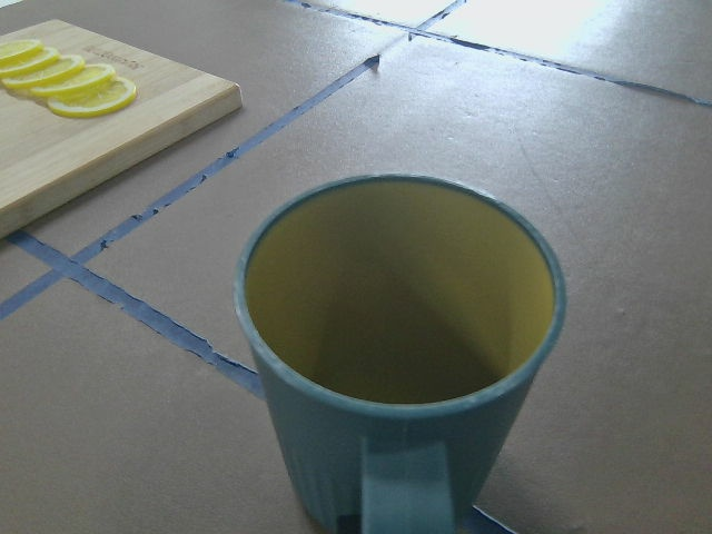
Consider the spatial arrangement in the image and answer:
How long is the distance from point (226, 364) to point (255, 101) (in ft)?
0.79

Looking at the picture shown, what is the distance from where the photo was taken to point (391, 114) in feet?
1.27

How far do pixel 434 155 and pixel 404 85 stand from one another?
0.340ft

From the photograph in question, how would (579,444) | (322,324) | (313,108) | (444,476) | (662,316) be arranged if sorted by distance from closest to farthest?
(444,476) < (322,324) < (579,444) < (662,316) < (313,108)

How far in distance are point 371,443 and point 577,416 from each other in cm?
13.6

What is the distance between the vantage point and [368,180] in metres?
0.15

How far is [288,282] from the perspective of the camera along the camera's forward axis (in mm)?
154

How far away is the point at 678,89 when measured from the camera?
1.386ft

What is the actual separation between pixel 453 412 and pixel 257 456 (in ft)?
0.39

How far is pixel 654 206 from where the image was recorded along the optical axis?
310 mm

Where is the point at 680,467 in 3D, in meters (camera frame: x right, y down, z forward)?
(0.122, 0.075, 0.194)

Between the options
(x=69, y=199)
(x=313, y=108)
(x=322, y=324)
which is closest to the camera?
(x=322, y=324)

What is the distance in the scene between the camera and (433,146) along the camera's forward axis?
0.35m

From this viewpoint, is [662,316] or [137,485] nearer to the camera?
[137,485]

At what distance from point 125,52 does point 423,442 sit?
0.44 meters

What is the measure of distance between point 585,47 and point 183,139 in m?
0.38

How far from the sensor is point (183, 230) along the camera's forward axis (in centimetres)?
28.8

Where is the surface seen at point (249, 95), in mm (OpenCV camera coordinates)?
(-84, -137, 405)

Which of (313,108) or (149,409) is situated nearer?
(149,409)

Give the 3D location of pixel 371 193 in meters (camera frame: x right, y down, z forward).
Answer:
(0.004, -0.023, 0.152)

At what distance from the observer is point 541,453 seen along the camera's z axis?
19.8 centimetres

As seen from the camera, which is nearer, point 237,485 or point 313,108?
point 237,485

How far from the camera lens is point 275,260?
145mm
